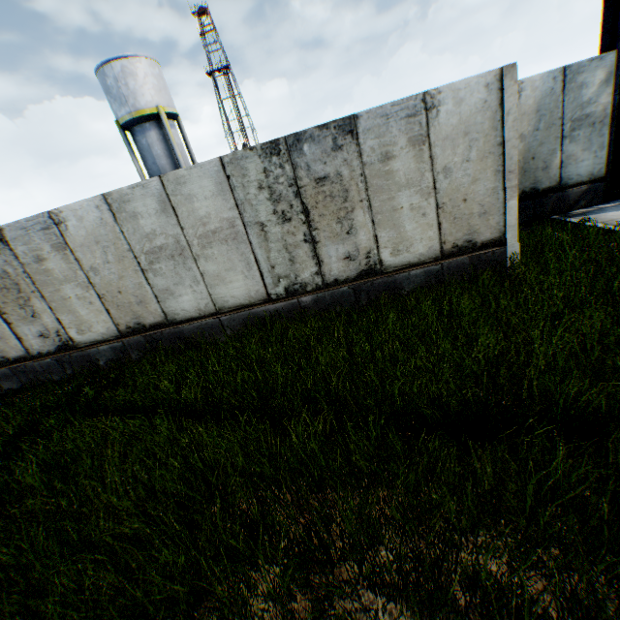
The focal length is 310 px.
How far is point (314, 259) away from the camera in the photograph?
6367 millimetres

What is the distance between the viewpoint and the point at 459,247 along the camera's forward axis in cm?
619

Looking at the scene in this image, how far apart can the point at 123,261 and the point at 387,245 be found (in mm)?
5484

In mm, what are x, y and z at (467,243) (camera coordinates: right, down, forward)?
(3124, -1317, 6152)

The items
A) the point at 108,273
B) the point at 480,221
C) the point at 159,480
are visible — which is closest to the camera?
the point at 159,480

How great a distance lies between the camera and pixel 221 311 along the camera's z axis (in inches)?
272

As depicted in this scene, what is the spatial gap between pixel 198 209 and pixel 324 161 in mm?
2578

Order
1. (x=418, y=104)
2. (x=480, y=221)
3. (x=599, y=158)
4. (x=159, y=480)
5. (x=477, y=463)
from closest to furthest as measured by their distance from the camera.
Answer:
(x=477, y=463) → (x=159, y=480) → (x=418, y=104) → (x=480, y=221) → (x=599, y=158)

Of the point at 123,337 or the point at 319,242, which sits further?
the point at 123,337

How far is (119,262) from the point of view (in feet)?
21.4

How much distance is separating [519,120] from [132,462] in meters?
11.1

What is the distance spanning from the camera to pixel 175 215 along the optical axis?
20.0 feet

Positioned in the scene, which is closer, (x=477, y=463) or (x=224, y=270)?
(x=477, y=463)

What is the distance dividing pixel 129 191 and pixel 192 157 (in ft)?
70.7

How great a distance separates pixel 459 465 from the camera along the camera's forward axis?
120 inches

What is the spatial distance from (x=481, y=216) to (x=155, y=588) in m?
7.01

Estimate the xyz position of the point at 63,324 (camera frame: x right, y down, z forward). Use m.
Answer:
(-5.69, 0.32, 7.15)

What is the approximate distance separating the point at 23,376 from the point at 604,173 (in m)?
16.2

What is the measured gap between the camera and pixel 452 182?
5.71 metres

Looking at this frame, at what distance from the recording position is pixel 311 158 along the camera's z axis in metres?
5.61

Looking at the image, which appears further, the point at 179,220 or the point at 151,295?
the point at 151,295

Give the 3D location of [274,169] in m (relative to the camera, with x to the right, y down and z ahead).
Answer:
(-0.65, -2.59, 5.70)

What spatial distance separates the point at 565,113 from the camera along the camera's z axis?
7988 mm
